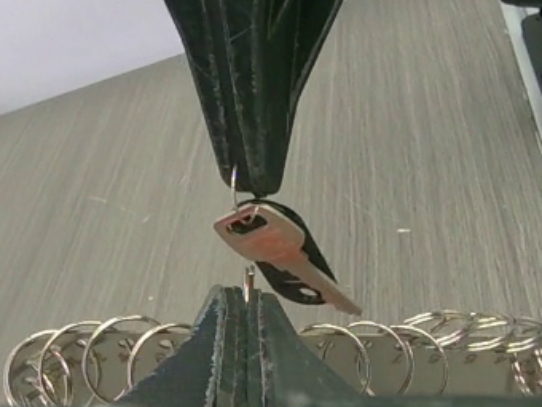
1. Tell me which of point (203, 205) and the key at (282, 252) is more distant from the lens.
point (203, 205)
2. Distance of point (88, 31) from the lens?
about 79.3 cm
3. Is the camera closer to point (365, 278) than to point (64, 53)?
yes
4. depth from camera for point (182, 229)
about 51.4 cm
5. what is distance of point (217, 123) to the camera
about 15.7 cm
